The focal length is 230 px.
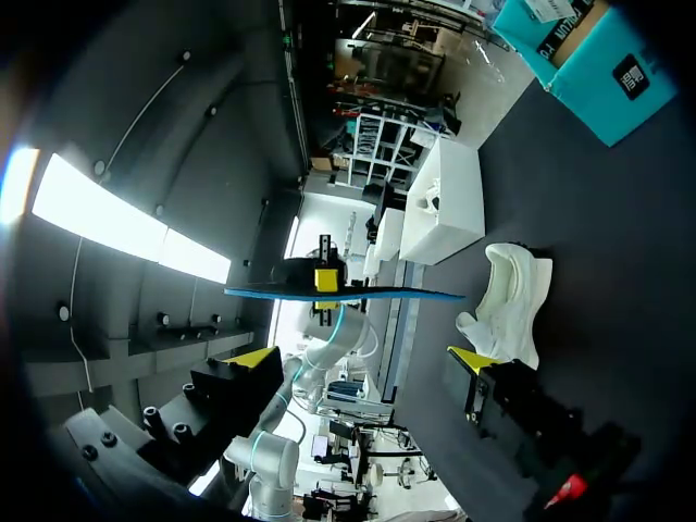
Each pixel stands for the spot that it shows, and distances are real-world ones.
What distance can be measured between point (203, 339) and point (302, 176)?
13.650 ft

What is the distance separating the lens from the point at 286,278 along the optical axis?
333 millimetres

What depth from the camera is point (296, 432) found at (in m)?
4.04

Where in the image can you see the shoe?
(505,303)

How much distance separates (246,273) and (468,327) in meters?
5.03

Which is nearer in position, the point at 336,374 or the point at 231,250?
the point at 231,250

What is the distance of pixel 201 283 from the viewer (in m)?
2.95

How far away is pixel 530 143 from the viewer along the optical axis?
348mm

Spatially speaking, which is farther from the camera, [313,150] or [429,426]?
[313,150]

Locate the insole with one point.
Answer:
[413, 293]

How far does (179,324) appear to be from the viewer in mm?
2441

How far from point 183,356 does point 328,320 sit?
3023mm

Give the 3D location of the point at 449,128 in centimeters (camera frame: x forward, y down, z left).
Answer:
(262.0, -194.9, -119.6)

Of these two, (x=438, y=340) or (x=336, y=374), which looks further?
(x=336, y=374)

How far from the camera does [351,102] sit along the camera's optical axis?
2.66 meters

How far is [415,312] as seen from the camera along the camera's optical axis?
1.00 m

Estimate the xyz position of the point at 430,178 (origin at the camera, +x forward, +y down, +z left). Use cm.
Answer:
(78.2, -33.1, -24.5)

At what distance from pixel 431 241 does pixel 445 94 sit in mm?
3685

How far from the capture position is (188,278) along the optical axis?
2.60m
